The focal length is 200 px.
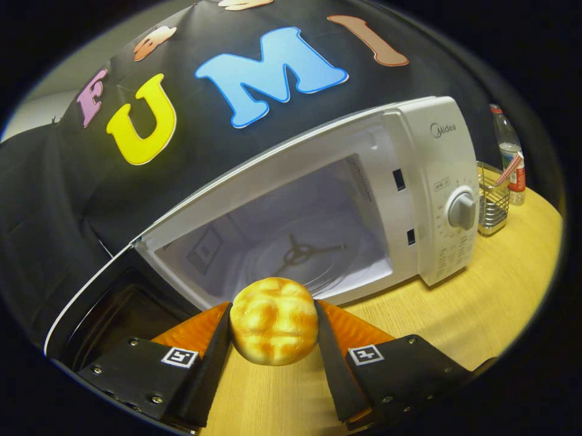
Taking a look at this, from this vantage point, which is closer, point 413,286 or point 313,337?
point 313,337

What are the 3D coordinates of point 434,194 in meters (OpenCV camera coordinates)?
(0.118, -0.024, 0.131)

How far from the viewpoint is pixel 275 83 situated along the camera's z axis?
37.5 centimetres

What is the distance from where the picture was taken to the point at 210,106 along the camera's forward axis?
16.09 inches

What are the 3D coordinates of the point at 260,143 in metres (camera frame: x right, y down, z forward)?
(-0.072, -0.212, 0.457)

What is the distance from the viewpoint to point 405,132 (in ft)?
0.375

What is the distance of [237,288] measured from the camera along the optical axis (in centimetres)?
30.1

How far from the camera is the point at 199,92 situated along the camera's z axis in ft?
1.273

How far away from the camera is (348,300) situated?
0.229 meters

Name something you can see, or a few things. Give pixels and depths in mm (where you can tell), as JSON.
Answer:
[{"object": "wire basket", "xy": [491, 200]}, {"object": "microwave", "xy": [426, 181], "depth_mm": 128}, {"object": "bun", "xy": [273, 320], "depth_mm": 100}]

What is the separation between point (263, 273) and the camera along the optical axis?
0.323m

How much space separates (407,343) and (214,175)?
548mm

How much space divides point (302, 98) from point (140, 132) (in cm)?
49.6

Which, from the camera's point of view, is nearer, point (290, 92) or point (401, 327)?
point (401, 327)

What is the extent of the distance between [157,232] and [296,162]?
147mm

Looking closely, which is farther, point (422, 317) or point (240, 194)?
point (422, 317)

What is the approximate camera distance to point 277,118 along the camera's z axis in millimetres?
423

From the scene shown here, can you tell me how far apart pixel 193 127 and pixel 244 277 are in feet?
1.490
